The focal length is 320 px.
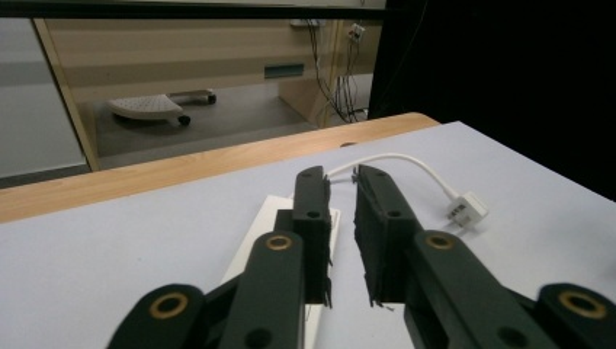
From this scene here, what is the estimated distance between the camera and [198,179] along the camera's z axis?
1.319 feet

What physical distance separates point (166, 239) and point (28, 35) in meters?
1.114

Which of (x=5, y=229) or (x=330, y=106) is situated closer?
(x=5, y=229)

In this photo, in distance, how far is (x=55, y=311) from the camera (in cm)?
24.9

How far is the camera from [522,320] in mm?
49

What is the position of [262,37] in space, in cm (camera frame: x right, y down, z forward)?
(-20.1, -59.8, 136.8)

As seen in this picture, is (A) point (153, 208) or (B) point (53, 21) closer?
(A) point (153, 208)

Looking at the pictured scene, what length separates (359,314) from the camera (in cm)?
27.2

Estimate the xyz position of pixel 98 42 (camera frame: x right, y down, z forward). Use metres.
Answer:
(-0.741, -0.464, 1.102)

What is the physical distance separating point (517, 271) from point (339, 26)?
1.420 metres

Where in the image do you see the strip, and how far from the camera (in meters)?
(263, 218), 0.322 meters

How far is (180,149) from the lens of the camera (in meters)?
1.546

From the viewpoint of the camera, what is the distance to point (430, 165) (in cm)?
48.5

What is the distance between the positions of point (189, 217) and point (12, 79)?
1130mm

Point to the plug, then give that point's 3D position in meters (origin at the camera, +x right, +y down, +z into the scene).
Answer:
[465,210], at (0.181, 0.041, 0.361)

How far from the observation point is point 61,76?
1093 millimetres

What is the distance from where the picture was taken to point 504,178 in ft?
1.559

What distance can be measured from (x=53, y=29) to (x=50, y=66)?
11.8 cm

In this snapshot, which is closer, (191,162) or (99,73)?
(191,162)
